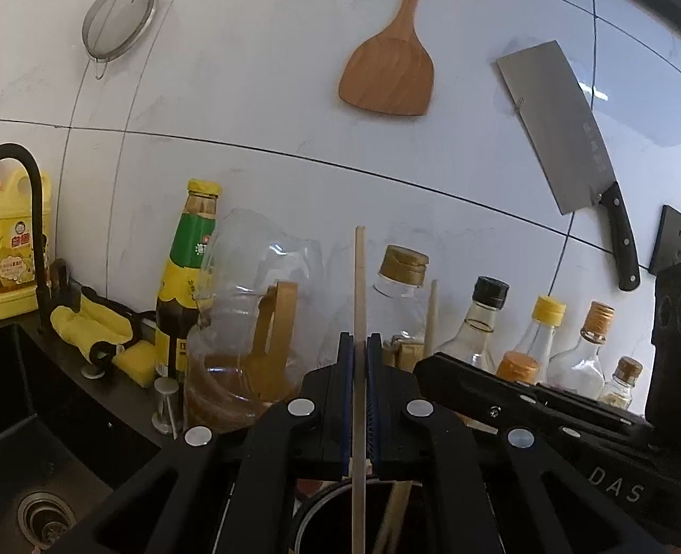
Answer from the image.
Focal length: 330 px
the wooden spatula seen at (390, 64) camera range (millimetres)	286
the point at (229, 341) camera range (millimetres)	279
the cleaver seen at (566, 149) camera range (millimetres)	262
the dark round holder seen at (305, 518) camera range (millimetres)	113
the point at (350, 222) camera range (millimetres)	336
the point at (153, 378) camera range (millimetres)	370
